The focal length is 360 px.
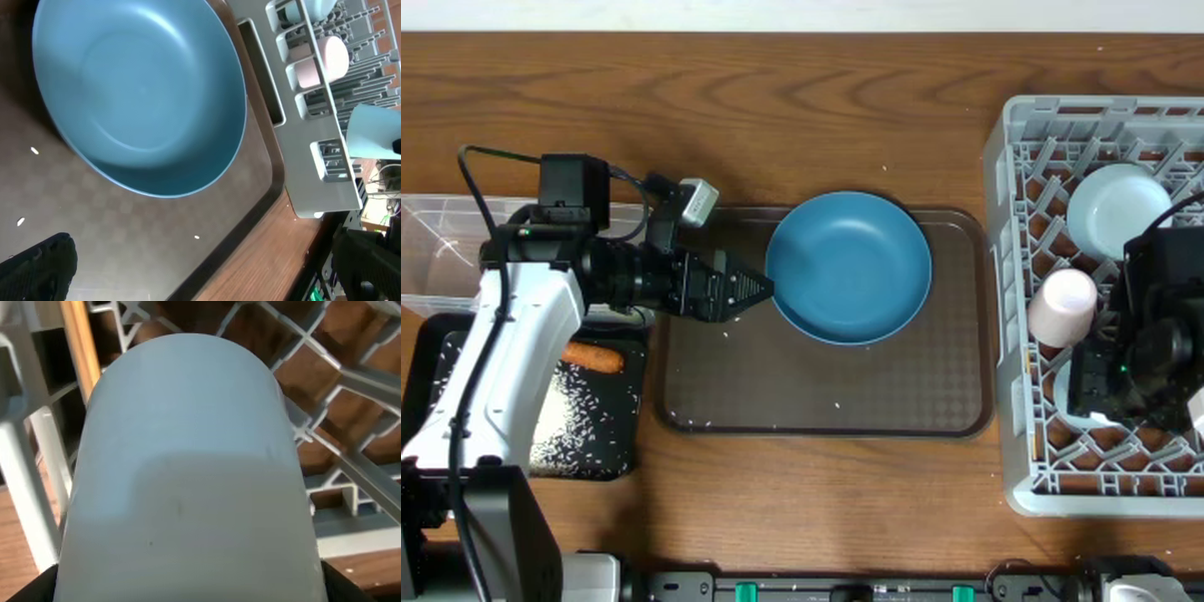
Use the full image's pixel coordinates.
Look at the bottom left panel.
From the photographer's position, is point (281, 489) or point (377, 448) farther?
point (377, 448)

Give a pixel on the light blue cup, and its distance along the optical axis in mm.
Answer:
(186, 485), 74 mm

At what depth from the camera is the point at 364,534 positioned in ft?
0.769

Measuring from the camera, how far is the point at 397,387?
16.1 cm

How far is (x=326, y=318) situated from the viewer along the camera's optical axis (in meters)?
0.214

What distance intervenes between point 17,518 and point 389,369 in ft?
0.867

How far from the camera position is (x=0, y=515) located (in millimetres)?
246

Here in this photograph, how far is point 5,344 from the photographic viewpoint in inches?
5.12

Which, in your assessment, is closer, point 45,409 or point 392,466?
point 45,409

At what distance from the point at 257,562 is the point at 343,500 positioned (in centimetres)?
20.4

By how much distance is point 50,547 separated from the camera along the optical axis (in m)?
0.142

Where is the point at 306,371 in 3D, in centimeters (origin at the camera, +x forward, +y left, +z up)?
(22.2, -6.3, 4.8)

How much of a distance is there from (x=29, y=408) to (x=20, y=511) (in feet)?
0.132

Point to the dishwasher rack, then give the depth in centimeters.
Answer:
(14,395), 13.7 centimeters

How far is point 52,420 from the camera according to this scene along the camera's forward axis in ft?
0.523

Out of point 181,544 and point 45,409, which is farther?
point 45,409

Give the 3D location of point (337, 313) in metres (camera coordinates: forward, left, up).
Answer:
(0.213, -0.078, 0.079)

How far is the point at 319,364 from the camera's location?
8.69 inches

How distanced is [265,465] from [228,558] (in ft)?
0.081
